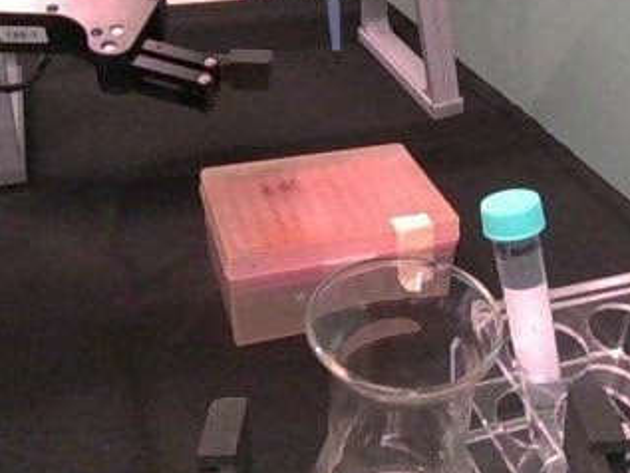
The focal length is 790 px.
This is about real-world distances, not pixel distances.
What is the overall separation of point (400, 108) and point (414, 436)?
0.45m

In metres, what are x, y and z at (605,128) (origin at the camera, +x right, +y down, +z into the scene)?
(0.355, -0.132, 0.926)

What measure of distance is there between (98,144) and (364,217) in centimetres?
24.0

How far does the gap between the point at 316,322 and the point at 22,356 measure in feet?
0.82

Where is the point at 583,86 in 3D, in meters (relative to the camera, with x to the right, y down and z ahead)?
(0.337, -0.187, 0.946)

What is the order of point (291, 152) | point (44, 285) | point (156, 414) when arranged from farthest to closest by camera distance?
point (291, 152)
point (44, 285)
point (156, 414)

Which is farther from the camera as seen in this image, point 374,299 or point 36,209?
point 36,209

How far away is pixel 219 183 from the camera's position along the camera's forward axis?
1.350 ft

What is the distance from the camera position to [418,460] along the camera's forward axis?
186 mm

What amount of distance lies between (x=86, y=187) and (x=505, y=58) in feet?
2.53

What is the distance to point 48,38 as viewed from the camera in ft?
1.14

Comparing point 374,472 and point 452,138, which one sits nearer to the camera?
point 374,472

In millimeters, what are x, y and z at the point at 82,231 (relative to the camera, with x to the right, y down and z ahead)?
(-133, -4, 466)

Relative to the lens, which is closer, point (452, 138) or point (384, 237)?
point (384, 237)

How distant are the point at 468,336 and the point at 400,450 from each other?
0.100 ft

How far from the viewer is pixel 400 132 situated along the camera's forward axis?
1.862 feet

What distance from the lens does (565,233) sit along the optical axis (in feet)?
1.54

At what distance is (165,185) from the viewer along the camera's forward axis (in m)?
0.51

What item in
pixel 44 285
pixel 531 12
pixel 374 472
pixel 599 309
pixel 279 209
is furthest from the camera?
pixel 531 12

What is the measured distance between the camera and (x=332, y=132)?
567 mm

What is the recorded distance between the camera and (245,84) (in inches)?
13.52

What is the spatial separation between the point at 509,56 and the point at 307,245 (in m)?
0.82

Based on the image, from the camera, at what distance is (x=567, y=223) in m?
0.48
